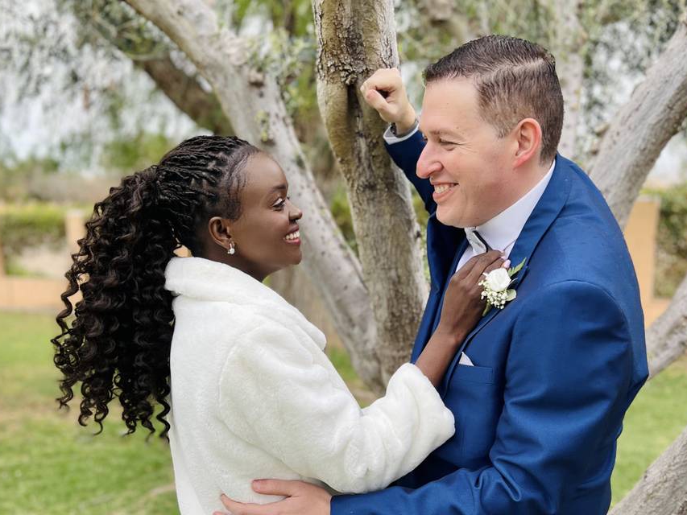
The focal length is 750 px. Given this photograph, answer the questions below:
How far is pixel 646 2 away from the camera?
12.9 ft

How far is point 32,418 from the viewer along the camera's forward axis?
315 inches

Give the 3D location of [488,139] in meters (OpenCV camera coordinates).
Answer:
(0.32, -0.26, 1.68)

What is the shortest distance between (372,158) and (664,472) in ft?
3.95

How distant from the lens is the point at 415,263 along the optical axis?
2.58 m

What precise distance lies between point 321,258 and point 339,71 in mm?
991

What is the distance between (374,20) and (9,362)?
991 centimetres

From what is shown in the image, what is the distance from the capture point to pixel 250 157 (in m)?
1.91

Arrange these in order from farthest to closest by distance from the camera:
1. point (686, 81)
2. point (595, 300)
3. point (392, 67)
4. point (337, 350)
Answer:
point (337, 350)
point (686, 81)
point (392, 67)
point (595, 300)

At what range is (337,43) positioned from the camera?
2.03 meters

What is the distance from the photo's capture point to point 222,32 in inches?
114

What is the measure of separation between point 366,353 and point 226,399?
4.81 feet

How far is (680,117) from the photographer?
2656 mm

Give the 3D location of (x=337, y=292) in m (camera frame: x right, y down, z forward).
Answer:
(-0.02, 0.14, 3.02)

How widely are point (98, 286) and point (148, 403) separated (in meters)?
0.36

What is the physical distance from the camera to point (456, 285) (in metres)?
1.80

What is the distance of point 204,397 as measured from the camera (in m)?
1.68

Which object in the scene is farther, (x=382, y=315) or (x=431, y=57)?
(x=431, y=57)

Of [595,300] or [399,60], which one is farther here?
[399,60]

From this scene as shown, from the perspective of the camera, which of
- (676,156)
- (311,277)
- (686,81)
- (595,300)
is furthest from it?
(676,156)

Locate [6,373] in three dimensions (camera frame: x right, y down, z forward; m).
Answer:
(-4.43, 1.53, 9.84)

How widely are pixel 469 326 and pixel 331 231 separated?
125 centimetres

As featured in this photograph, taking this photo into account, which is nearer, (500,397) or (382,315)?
(500,397)
